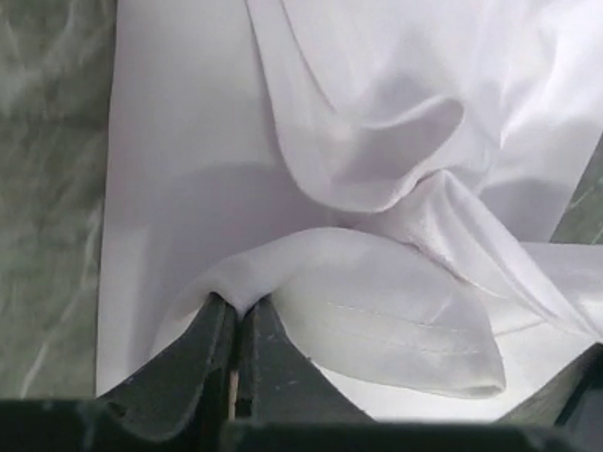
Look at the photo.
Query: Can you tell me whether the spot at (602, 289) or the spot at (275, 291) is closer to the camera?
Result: spot at (275, 291)
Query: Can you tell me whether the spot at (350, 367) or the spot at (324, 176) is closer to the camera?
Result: spot at (350, 367)
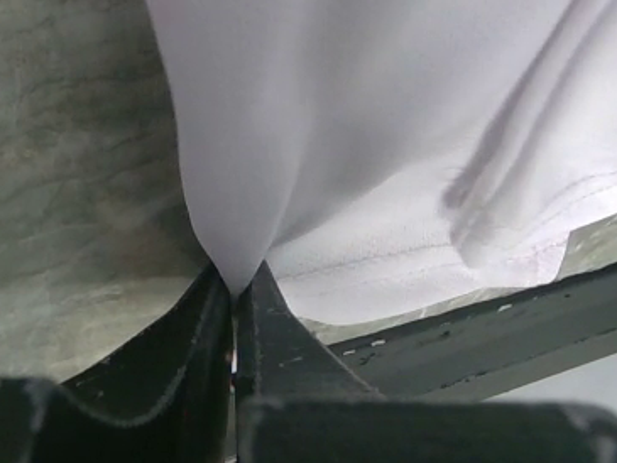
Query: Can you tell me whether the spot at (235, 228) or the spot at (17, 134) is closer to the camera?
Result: spot at (17, 134)
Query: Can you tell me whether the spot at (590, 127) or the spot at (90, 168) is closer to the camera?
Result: spot at (90, 168)
